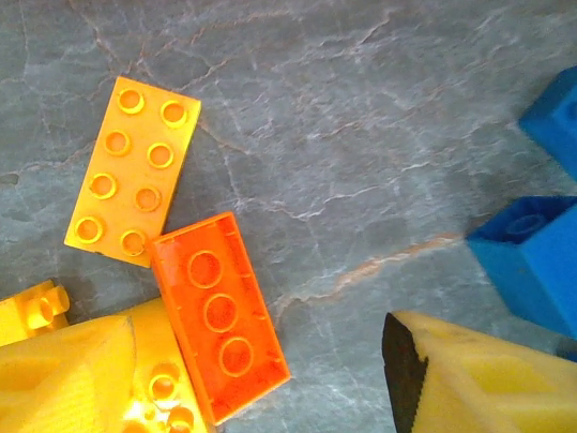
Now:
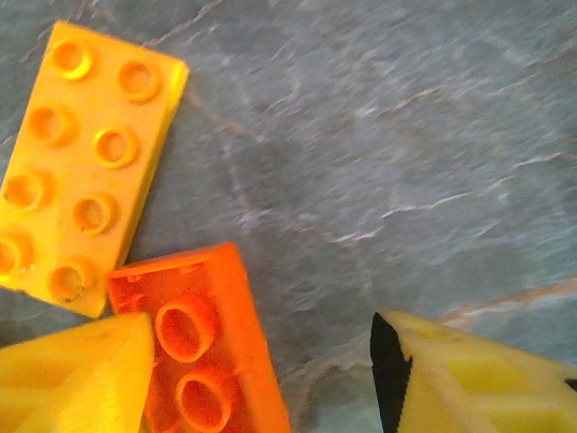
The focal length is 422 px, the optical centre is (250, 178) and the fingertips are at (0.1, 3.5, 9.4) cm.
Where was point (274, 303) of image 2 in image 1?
[258, 258]
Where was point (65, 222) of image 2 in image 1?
[129, 204]
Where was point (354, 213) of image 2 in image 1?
[307, 200]
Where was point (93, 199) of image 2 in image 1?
[148, 189]
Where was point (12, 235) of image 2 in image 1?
[94, 214]
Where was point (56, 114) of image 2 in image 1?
[122, 135]
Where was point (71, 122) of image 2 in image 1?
[131, 141]
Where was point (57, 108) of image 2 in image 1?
[122, 132]
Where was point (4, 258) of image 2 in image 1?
[90, 230]
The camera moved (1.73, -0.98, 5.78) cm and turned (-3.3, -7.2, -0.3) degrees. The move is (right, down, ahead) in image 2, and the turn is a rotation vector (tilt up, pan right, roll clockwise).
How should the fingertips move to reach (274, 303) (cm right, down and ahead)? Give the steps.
Same point in image 1: (258, 258)
Lens distortion: small
Corrected for the turn = (258, 258) rotated by (3.3, 7.2, 0.3) degrees = (311, 234)
Parallax in y = 234 - 303 = -69 px
Pixels from centre = 234 - 178 = 56 px
Depth = (focal length · move down - pixels from centre · move ahead) / parallax = (422 · (-0.98) - 56 · 5.78) / (-69) = (-413.56 - 323.68) / (-69) = -737.24 / (-69) = 10.7 cm
Right of the camera = (x - centre x) · depth / focal length = (274 - 250) · 10.7 / 422 = 0.6 cm
Down from the camera = (y - centre y) · depth / focal length = (303 - 178) · 10.7 / 422 = 3.2 cm
Offset = (right, down, depth) - fingertips = (0.6, 3.2, 10.7) - (0.1, 3.5, 9.4) = (0.5, -0.3, 1.3) cm
Would the fingertips close on that exact spot? maybe
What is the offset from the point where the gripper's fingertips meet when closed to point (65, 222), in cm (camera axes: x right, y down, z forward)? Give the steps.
Same point in image 1: (129, 204)
Lens distortion: small
Corrected for the turn = (129, 204) rotated by (3.3, 7.2, 0.3) degrees = (185, 179)
Parallax in x = 185 - 65 = 120 px
Pixels from centre = 185 - 250 = -65 px
Depth = (focal length · move right - pixels from centre · move ahead) / parallax = (422 · 1.73 - (-65) · 5.78) / 120 = (730.06 - (-375.7)) / 120 = 1105.76 / 120 = 9.2 cm
Right of the camera = (x - centre x) · depth / focal length = (65 - 250) · 9.2 / 422 = -4.0 cm
Down from the camera = (y - centre y) · depth / focal length = (222 - 178) · 9.2 / 422 = 1.0 cm
Offset = (right, down, depth) - fingertips = (-4.0, 1.0, 9.2) - (0.1, 3.5, 9.4) = (-4.1, -2.5, -0.2) cm
Would the fingertips close on that exact spot? no
